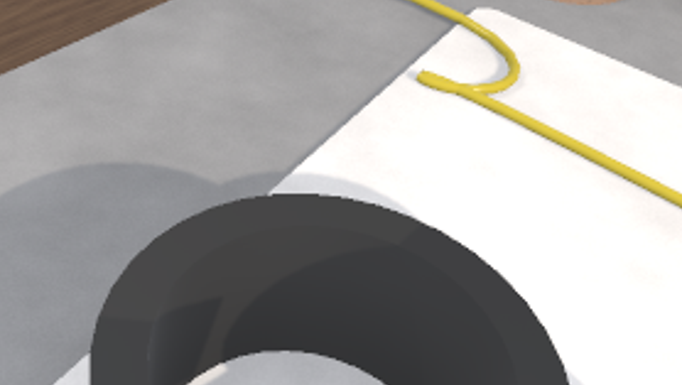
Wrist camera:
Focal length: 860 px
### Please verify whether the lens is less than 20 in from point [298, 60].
yes

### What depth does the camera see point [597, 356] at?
around 10.2 in

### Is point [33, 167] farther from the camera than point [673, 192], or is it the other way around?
point [673, 192]

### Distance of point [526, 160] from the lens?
around 12.7 in

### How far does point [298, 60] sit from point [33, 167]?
around 4.7 in

